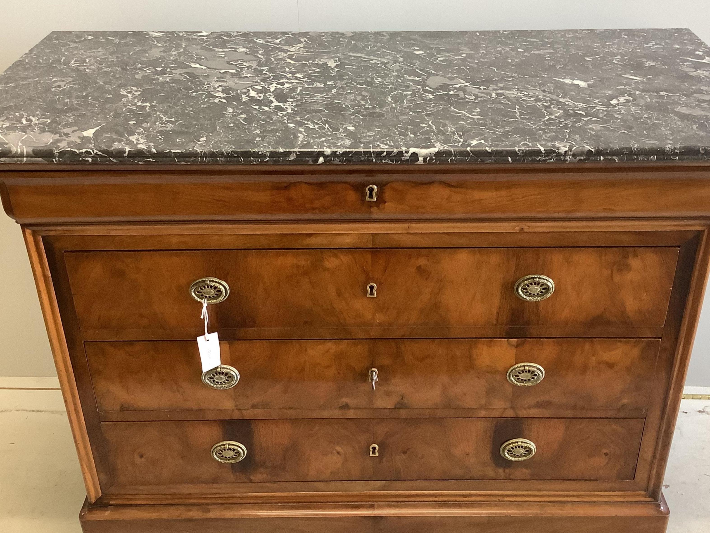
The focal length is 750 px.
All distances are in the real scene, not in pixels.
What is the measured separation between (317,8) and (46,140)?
2.58 ft

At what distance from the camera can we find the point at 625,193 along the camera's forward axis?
4.02 ft

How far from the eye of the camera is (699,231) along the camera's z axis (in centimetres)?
127

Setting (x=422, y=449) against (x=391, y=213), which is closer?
(x=391, y=213)

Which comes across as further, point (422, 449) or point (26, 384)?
point (26, 384)

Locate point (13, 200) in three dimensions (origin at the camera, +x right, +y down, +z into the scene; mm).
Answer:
(-560, -109, 1245)

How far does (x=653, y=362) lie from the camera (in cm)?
141

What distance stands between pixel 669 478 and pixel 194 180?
55.9 inches

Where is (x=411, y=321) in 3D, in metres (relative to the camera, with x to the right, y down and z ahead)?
(0.11, 0.10, 1.39)

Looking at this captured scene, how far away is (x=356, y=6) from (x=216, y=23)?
329 millimetres

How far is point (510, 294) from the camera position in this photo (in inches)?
52.9

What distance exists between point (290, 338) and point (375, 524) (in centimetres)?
49

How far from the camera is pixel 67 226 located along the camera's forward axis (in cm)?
128

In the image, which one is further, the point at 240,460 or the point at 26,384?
the point at 26,384

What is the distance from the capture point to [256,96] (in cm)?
134

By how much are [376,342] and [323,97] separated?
462mm

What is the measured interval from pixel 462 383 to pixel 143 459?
670mm

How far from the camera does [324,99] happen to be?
133cm

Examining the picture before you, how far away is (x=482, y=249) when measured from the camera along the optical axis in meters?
1.30

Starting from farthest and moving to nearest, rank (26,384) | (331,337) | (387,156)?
(26,384) > (331,337) > (387,156)

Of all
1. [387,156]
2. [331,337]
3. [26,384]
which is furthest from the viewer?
[26,384]

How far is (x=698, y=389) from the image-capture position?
84.5 inches

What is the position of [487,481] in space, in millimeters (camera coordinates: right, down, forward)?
(277, 450, 1568)
